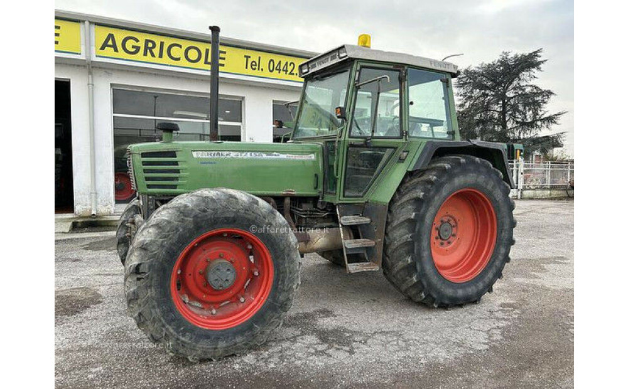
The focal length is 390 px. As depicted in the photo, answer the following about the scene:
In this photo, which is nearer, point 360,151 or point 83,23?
point 360,151

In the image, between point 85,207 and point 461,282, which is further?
point 85,207

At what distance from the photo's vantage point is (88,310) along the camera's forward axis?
12.0ft

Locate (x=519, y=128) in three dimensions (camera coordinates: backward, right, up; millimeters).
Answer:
(-25562, 13335, 4296)

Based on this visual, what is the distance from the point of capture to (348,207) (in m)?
3.88

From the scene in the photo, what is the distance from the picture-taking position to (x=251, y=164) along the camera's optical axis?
3.66 m

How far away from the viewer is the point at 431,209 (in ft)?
11.9

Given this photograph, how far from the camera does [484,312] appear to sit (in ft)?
12.2

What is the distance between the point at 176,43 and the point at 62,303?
22.7 feet

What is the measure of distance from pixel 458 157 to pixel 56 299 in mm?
4248

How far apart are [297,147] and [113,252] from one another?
397cm

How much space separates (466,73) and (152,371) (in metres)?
28.3

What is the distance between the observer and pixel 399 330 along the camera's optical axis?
3.26 m

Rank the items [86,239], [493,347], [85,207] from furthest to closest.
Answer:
[85,207] > [86,239] > [493,347]

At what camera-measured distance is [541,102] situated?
24.9 m

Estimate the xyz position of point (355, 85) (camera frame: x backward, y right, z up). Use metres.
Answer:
(-3.73, 0.39, 1.04)

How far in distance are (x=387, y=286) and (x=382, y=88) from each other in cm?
216

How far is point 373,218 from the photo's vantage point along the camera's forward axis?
3746 millimetres

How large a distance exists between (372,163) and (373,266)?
1008 millimetres

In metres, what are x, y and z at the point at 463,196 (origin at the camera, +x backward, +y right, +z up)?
(-4.12, 1.56, -0.02)

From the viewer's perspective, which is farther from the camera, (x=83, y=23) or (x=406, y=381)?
(x=83, y=23)

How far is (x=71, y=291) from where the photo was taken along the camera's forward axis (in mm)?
4238

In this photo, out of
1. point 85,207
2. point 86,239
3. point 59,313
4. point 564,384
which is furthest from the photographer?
point 85,207
